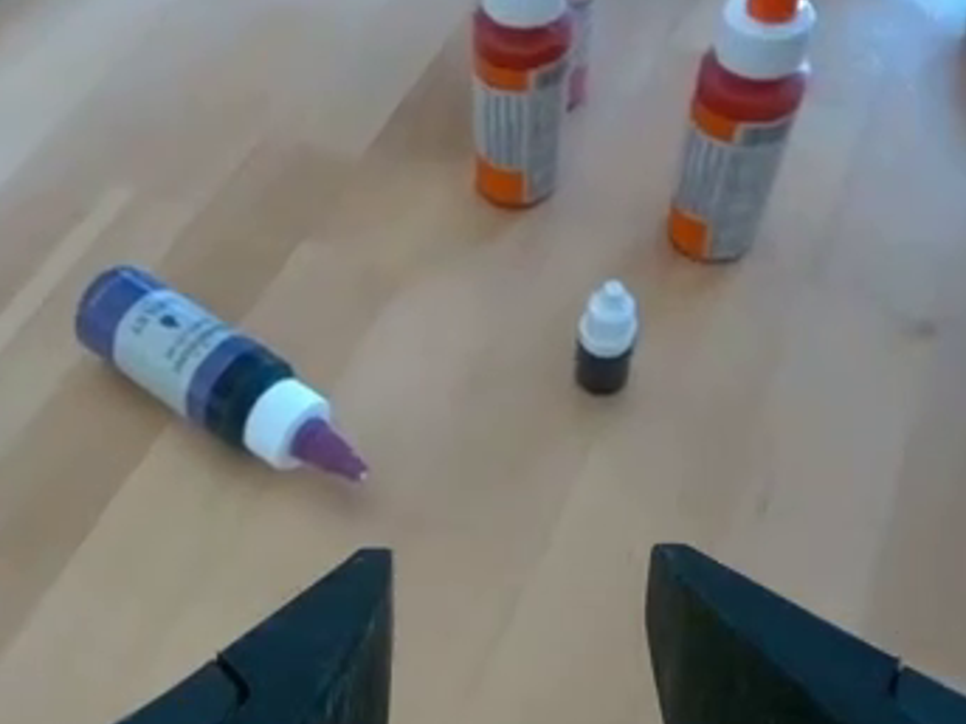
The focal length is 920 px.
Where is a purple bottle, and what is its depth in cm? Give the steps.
Pixel: (207, 378)
Opposite edges: (197, 427), (253, 339)
Apparent size = √((253 - 197)² + (427 - 339)²) = 104 px
Real size ≈ 3.5 cm
Distance = focal length · real size / apparent size = 920 · 3.5 / 104 = 31.0 cm
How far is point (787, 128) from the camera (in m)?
0.302
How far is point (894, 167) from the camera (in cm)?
37.2
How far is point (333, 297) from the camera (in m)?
0.356
